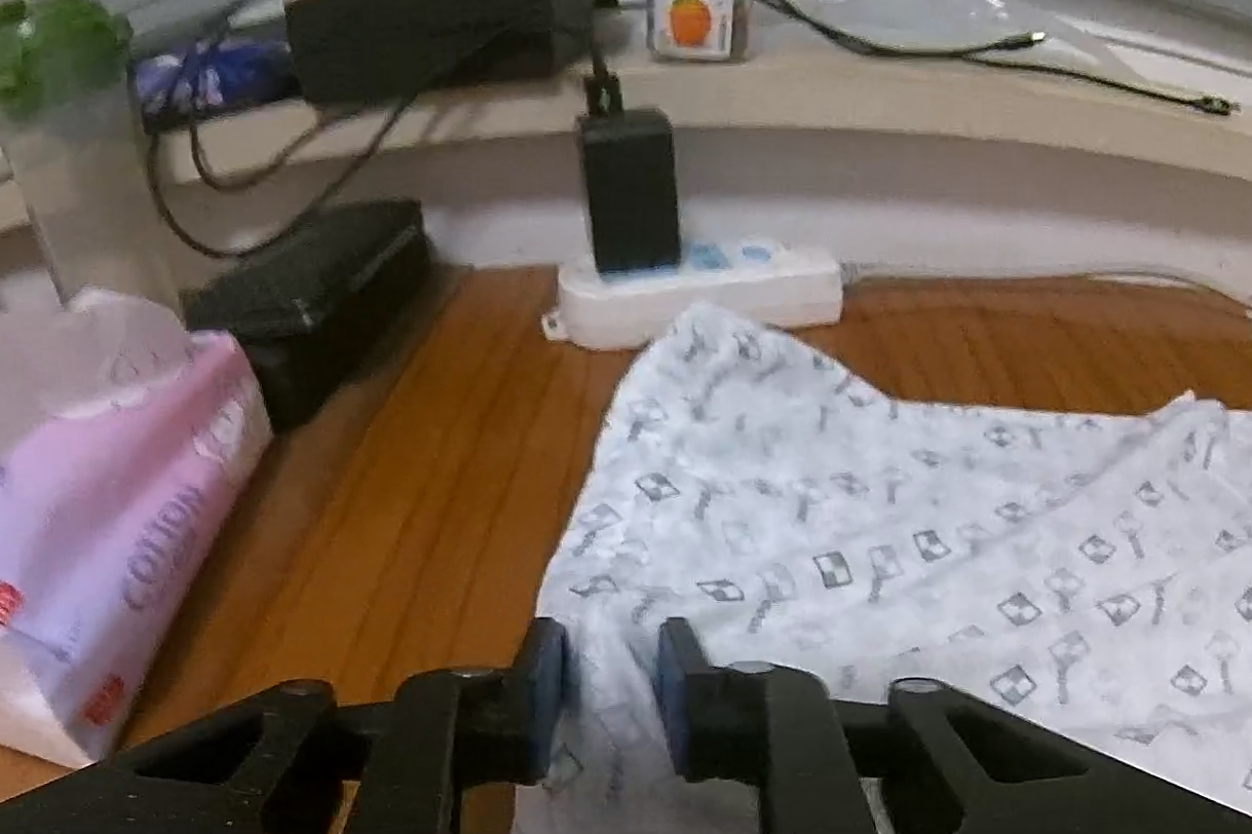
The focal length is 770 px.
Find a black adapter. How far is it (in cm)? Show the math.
Pixel: (631, 191)
Edges: (582, 176), (674, 165)
Span in the image = √((674 − 582)² + (176 − 165)²) = 93 px
Physical span ≈ 3.8 cm
Depth = focal length × physical span / span in the image = 770 × 3.8 / 93 = 31.5 cm
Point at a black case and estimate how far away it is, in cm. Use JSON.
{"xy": [326, 304], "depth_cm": 28.6}
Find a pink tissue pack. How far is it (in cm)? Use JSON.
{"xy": [79, 530], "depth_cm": 18.2}
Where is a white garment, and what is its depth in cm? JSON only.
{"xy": [1003, 530], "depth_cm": 18.3}
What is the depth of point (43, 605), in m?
0.162
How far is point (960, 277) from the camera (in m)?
0.371
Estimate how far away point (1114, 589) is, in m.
0.151
